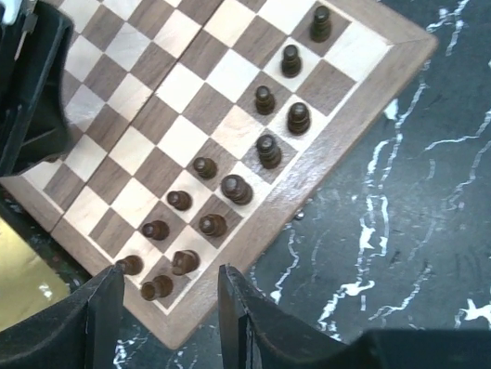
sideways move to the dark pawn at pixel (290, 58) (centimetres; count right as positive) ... 7.7
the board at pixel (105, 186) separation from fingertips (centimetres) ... 19.4
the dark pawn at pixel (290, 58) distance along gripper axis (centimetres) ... 17.1
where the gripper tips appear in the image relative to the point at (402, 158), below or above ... below
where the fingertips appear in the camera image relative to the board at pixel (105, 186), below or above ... below
